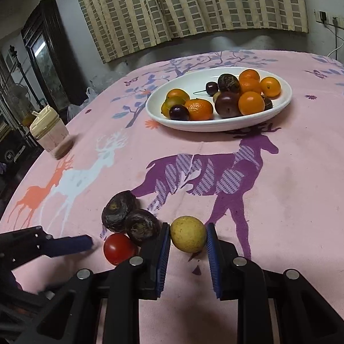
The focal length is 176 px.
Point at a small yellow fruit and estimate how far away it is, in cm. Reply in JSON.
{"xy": [188, 233], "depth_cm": 11.3}
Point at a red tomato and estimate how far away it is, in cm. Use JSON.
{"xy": [118, 247], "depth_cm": 13.9}
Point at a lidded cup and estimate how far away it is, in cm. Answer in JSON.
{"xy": [50, 131], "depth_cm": 28.9}
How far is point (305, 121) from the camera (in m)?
0.204
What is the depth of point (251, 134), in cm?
21.5
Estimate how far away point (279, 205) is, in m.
0.146
